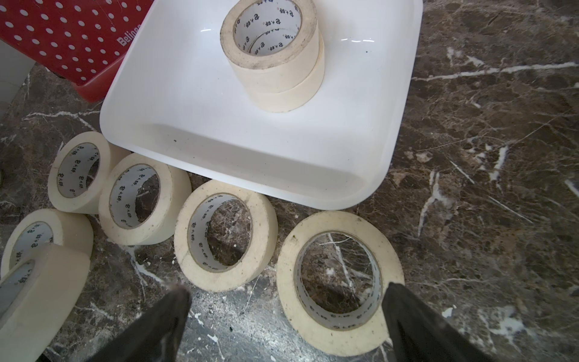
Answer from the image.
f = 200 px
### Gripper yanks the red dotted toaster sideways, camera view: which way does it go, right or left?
Right

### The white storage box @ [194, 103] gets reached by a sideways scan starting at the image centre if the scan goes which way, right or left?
Left

